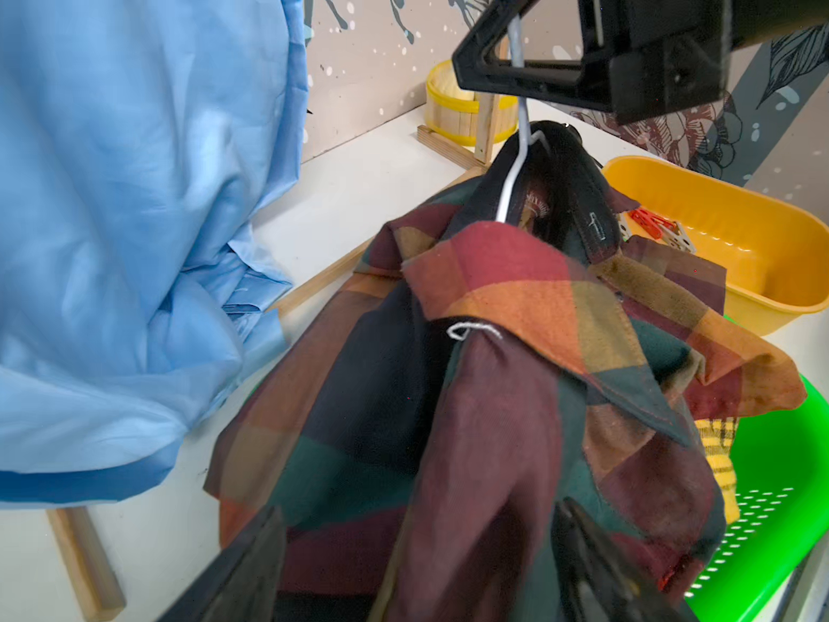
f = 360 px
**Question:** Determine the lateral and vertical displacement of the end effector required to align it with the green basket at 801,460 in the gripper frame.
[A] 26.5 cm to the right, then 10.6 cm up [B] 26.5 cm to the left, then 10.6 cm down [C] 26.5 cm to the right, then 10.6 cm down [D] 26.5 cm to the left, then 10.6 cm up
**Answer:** C

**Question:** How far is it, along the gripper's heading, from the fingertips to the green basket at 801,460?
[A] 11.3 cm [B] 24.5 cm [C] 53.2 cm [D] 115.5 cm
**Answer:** A

